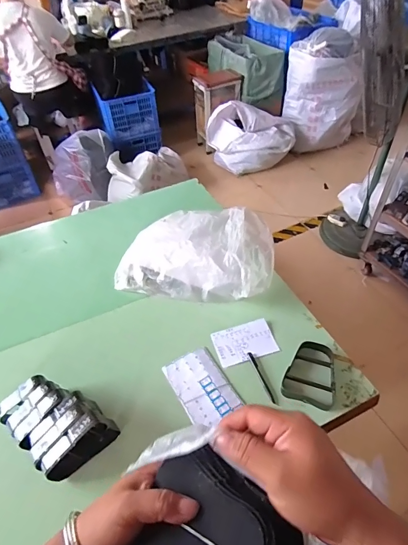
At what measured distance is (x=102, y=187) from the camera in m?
2.50

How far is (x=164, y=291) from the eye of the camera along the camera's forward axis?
1.04m

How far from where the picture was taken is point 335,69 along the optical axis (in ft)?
7.88

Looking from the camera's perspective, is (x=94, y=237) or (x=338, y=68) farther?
(x=338, y=68)

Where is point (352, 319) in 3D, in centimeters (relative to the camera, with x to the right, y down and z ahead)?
(78.5, 24.6, 184.9)

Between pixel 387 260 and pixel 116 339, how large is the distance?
1.50 meters

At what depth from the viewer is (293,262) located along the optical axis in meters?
2.09

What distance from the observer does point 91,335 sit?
38.83 inches

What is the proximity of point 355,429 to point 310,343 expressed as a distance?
2.733 ft

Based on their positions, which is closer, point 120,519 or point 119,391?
point 120,519

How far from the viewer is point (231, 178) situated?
278.9 cm

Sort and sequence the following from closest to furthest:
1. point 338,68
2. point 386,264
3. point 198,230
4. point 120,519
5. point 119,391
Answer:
1. point 120,519
2. point 119,391
3. point 198,230
4. point 386,264
5. point 338,68

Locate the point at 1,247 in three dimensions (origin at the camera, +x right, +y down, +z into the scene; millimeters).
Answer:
(-709, -87, 1225)

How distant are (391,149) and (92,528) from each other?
197.9 centimetres

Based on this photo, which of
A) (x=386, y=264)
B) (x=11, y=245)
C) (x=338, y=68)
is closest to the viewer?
(x=11, y=245)

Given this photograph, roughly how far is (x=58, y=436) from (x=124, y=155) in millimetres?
2207

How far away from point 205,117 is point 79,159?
1.02 m

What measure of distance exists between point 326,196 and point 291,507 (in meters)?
2.60

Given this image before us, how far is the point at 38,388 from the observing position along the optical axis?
0.75 m

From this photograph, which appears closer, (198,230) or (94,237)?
(198,230)

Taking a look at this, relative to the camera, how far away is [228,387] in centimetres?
83.0

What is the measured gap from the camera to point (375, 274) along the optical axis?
2.00m

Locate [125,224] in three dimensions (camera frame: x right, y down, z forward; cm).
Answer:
(-29.4, -18.1, 130.4)
